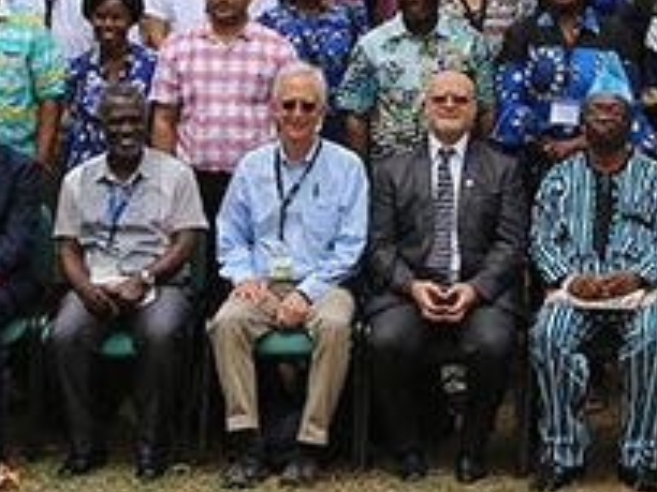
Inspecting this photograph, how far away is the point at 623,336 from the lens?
28.6 feet

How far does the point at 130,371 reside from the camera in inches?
369

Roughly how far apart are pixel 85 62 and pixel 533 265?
187 centimetres

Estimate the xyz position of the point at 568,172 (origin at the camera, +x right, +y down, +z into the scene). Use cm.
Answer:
(82, -25, 890)

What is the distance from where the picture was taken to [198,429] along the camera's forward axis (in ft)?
30.6

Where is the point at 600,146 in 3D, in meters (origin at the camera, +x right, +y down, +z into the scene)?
(0.92, -0.34, 8.78)

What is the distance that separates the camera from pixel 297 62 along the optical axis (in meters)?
9.28

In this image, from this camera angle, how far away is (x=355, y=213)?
9.03m

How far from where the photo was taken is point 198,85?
9361mm

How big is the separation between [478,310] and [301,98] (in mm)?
941

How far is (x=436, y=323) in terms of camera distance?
8.90 meters

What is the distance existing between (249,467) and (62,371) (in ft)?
2.36

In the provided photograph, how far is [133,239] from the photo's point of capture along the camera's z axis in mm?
9100

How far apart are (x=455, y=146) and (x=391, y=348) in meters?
0.77

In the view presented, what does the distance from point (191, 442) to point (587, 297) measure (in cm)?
157

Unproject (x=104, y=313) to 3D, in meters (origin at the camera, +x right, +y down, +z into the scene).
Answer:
(-0.76, 0.23, 9.01)

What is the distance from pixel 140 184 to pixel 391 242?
894 mm

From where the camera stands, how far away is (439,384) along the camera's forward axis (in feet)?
30.8
